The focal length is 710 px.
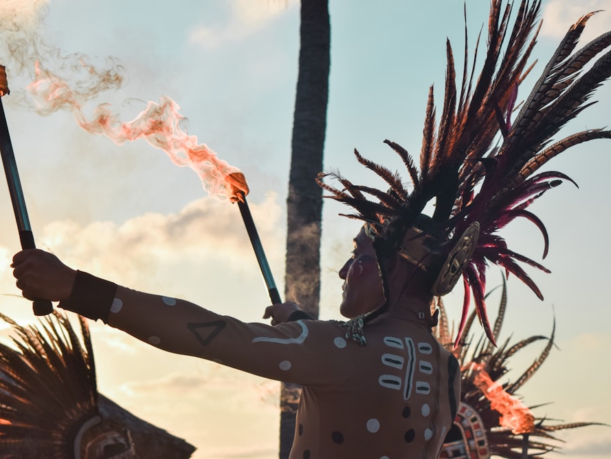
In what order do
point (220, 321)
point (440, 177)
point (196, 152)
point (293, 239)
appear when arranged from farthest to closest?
1. point (293, 239)
2. point (196, 152)
3. point (440, 177)
4. point (220, 321)

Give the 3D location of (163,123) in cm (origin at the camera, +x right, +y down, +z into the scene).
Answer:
(-90, -67, 444)

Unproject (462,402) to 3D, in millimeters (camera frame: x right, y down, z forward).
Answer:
(1300, 1426, 5871)

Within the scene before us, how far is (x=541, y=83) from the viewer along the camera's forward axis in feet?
12.2

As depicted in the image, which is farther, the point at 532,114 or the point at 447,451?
the point at 447,451

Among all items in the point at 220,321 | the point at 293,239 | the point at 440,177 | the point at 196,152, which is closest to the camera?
the point at 220,321

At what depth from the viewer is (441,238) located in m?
3.55

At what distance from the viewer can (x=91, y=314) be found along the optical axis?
254 centimetres

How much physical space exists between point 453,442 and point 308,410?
2.44m

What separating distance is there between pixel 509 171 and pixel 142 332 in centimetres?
210

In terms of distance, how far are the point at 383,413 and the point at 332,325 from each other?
0.45 m

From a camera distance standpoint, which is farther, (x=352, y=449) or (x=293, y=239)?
(x=293, y=239)

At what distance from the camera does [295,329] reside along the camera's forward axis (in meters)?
2.97

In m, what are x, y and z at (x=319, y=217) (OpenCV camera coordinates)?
(0.15, -0.13, 7.65)

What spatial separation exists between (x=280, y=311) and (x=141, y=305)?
5.47 feet

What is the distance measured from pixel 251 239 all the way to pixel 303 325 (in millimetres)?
1345

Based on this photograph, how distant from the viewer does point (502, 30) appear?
3.75 meters

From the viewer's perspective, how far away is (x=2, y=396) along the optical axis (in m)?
4.31

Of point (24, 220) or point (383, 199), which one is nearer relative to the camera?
point (24, 220)

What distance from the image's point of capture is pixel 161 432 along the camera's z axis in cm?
557

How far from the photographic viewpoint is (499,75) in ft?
12.5

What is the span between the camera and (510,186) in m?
3.77

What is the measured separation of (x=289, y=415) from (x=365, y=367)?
429cm
